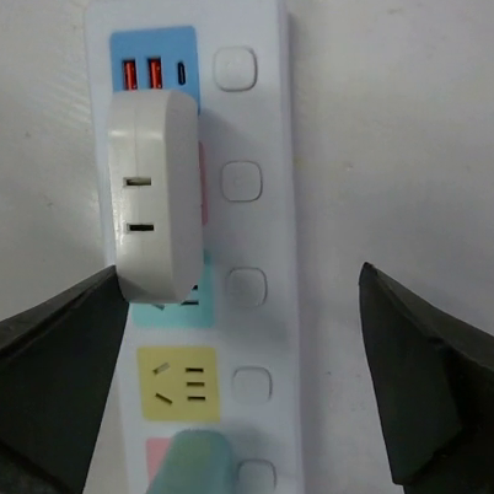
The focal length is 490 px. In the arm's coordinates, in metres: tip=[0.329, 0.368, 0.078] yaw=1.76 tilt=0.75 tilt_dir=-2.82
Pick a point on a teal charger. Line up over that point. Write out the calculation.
Teal charger: pixel (193, 483)
Spot straight below the gripper: (257, 255)
Gap right in the image ≈ -0.019 m
Gap up in the image ≈ -0.077 m
Image right, in the arm's axes = (cos(yaw), sin(yaw)) = (cos(1.76), sin(1.76)) = (-0.188, 0.982)
Image up, in the arm's axes = (-sin(yaw), cos(yaw)) = (-0.982, -0.188)
Move = gap right × image right + gap up × image up = -0.019 × (-0.188, 0.982) + (-0.077) × (-0.982, -0.188) = (0.079, -0.004) m
New position = tip + move = (0.329, 0.368) + (0.079, -0.004) = (0.408, 0.364) m
Length of the move = √(0.079² + (-0.004)²) = 0.079 m
Lined up to begin with (within 0.02 m)? 0.079 ≥ 0.02, so no
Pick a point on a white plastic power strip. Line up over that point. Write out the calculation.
White plastic power strip: pixel (209, 361)
Spot straight below the gripper: (257, 255)
Gap right in the image ≈ -0.019 m
Gap up in the image ≈ -0.043 m
Image right, in the arm's axes = (cos(yaw), sin(yaw)) = (cos(1.76), sin(1.76)) = (-0.188, 0.982)
Image up, in the arm's axes = (-sin(yaw), cos(yaw)) = (-0.982, -0.188)
Move = gap right × image right + gap up × image up = -0.019 × (-0.188, 0.982) + (-0.043) × (-0.982, -0.188) = (0.046, -0.011) m
New position = tip + move = (0.329, 0.368) + (0.046, -0.011) = (0.375, 0.357) m
Length of the move = √(0.046² + (-0.011)²) = 0.047 m
Lined up to begin with (within 0.02 m)? 0.047 ≥ 0.02, so no
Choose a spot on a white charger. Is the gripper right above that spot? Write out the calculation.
White charger: pixel (152, 124)
Spot straight below the gripper: (257, 255)
Gap right in the image ≈ -0.024 m
Gap up in the image ≈ 0.046 m
Image right, in the arm's axes = (cos(yaw), sin(yaw)) = (cos(1.76), sin(1.76)) = (-0.188, 0.982)
Image up, in the arm's axes = (-sin(yaw), cos(yaw)) = (-0.982, -0.188)
Move = gap right × image right + gap up × image up = -0.024 × (-0.188, 0.982) + 0.046 × (-0.982, -0.188) = (-0.041, -0.032) m
New position = tip + move = (0.329, 0.368) + (-0.041, -0.032) = (0.288, 0.336) m
Length of the move = √((-0.041)² + (-0.032)²) = 0.052 m
Lined up (within 0.02 m)? 0.052 ≥ 0.02, so no
